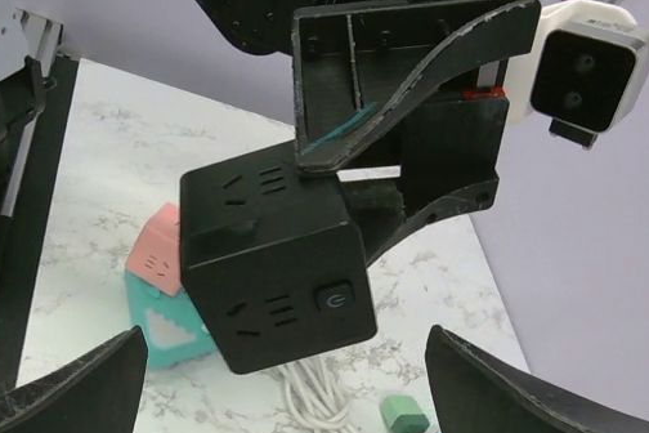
Going left to right through the image, is the black cube socket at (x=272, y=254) the first of the black cube socket and the pink plug you would count?
No.
If the frame were rotated by two half-turns, where would the pink plug sit relative to the black cube socket, right or left?
Left.
